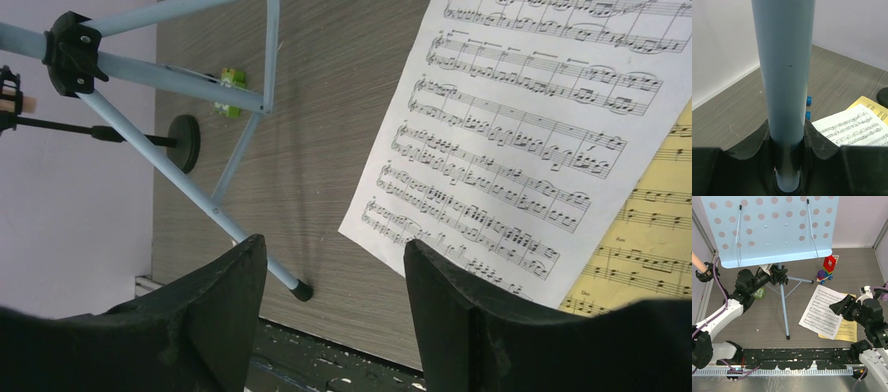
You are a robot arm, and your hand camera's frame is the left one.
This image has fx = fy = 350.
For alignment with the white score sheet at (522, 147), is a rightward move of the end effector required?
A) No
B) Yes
B)

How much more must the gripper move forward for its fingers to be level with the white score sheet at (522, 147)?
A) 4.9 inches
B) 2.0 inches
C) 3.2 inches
A)

